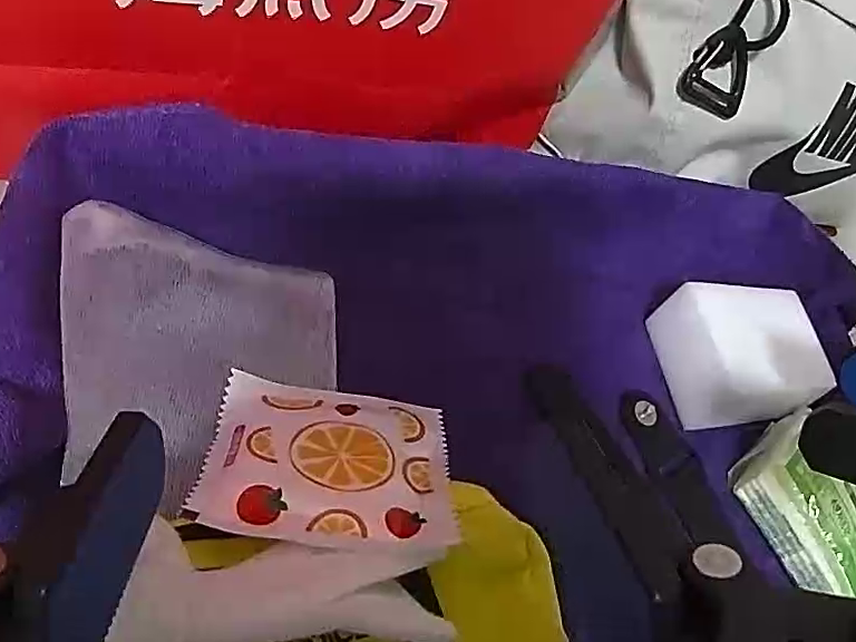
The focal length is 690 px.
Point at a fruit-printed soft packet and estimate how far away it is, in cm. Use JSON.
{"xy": [319, 468], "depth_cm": 16.0}
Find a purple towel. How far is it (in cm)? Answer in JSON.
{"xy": [474, 262], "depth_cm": 24.6}
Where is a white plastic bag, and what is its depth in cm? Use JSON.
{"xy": [839, 16], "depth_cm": 24.4}
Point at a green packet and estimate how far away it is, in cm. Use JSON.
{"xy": [827, 528], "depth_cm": 19.0}
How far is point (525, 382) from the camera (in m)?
0.225
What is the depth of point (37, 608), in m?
0.066
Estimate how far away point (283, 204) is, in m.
0.217
